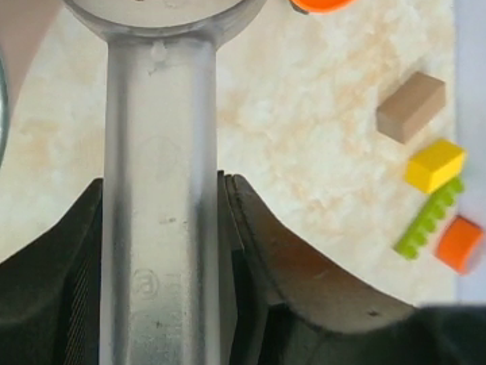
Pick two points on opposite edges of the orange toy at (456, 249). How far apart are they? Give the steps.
Real span ≈ 5.4 cm
Edges: (448, 265), (473, 223)
Apparent span = √((473 - 448)² + (265 - 223)²) = 49 px
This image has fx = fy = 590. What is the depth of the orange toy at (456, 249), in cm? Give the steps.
Depth = focal length · real span / apparent span = 590 · 5.4 / 49 = 65.0 cm
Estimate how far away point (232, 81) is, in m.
0.325
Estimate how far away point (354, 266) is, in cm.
53.5
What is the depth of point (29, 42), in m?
0.181
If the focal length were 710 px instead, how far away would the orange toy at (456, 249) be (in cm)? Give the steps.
Depth = focal length · real span / apparent span = 710 · 5.4 / 49 = 78.2 cm
